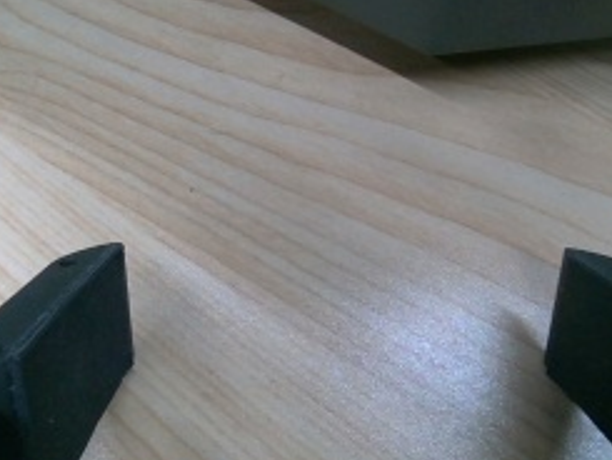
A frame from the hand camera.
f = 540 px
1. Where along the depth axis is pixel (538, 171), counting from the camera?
Estimated at 6.7 inches.
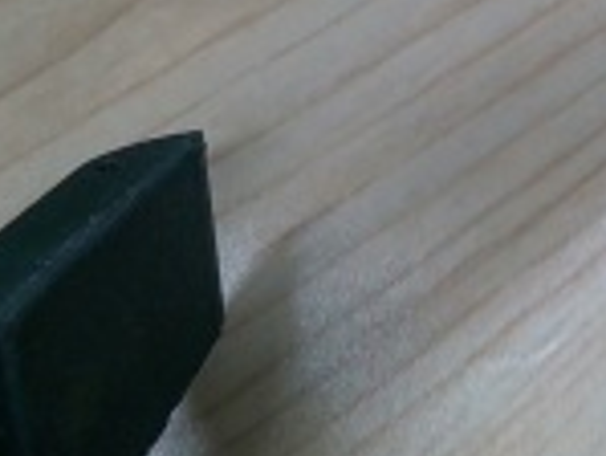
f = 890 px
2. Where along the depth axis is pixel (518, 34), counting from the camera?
Estimated at 6.0 inches.
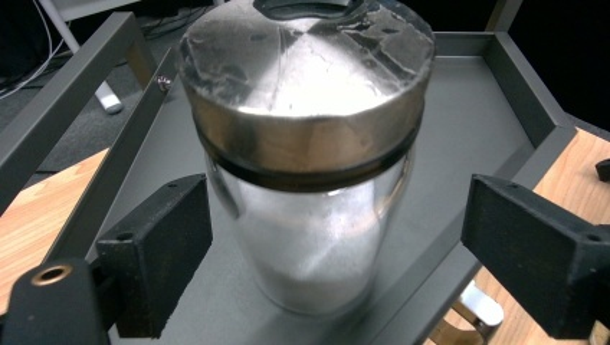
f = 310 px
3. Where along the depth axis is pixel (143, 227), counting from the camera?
Estimated at 2.6 inches.
